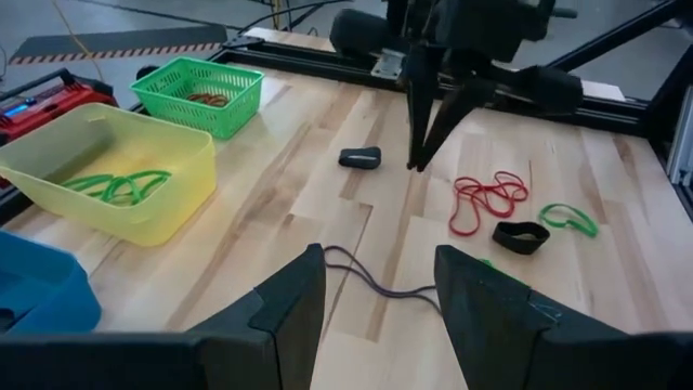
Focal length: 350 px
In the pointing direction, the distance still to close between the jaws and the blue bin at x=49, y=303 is 4.0in.
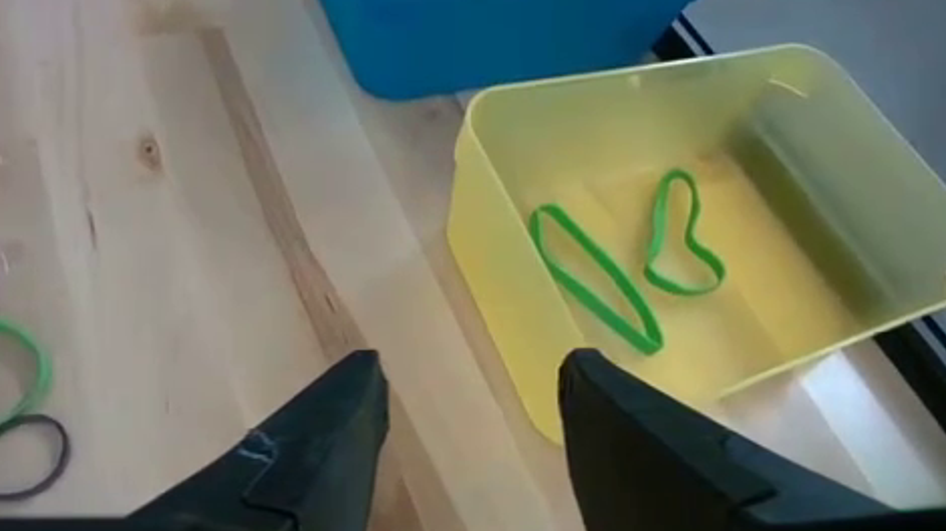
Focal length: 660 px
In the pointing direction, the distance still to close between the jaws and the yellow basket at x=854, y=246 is 7.1in.
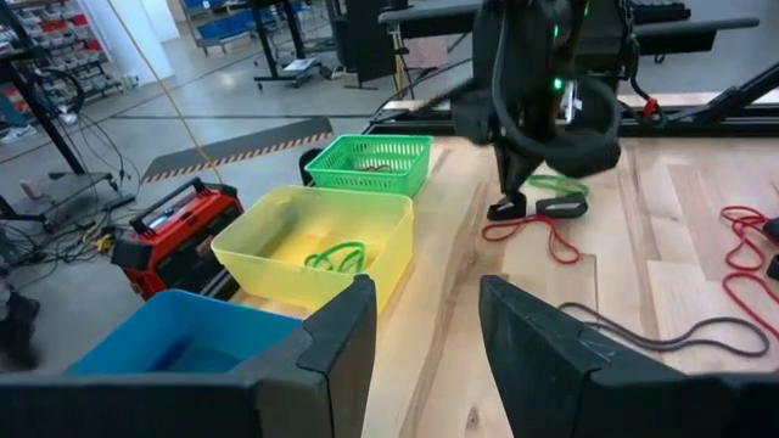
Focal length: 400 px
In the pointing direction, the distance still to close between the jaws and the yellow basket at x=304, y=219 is 14.4in.
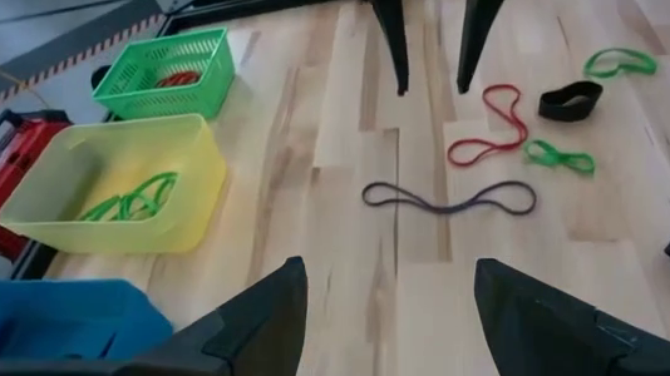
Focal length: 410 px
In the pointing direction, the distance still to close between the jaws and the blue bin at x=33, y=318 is 8.4in.
